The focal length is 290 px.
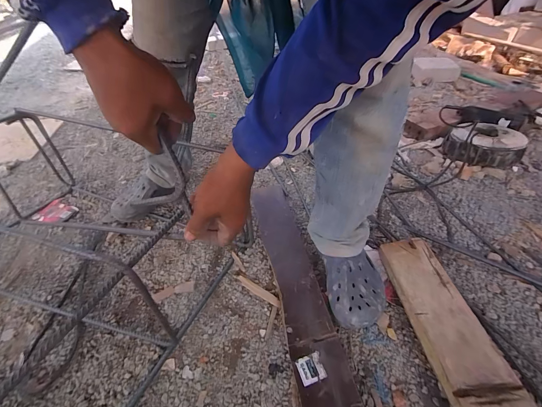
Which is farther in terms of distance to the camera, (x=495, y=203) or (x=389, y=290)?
(x=495, y=203)

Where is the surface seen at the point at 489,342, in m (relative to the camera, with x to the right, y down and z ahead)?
(0.346, 0.220, 0.454)

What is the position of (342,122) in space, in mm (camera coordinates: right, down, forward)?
(96, -108, 385)

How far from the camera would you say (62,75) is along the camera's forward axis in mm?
2143

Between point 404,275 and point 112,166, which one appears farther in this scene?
point 112,166

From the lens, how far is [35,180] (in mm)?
1008

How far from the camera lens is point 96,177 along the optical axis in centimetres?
100.3

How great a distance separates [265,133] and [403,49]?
0.470ft

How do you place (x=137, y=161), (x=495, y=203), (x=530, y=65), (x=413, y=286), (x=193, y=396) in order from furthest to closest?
(x=530, y=65), (x=137, y=161), (x=495, y=203), (x=413, y=286), (x=193, y=396)

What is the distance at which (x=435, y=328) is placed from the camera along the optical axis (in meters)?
0.477

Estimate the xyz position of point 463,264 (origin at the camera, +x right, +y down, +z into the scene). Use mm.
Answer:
(422, 134, 630)

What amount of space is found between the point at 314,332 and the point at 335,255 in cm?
14.8

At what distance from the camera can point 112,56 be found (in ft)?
0.794

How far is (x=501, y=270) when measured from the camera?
1.977 ft

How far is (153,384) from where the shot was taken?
1.606 feet

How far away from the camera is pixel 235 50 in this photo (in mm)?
493

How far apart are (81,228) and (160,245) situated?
0.881ft

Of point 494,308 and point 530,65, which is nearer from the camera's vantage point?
point 494,308

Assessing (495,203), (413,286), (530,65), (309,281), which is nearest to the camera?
(413,286)

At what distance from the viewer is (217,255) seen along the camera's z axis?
698mm

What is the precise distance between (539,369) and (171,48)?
830mm

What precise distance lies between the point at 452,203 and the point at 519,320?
1.066ft

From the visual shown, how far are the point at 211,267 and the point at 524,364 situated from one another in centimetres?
60.7
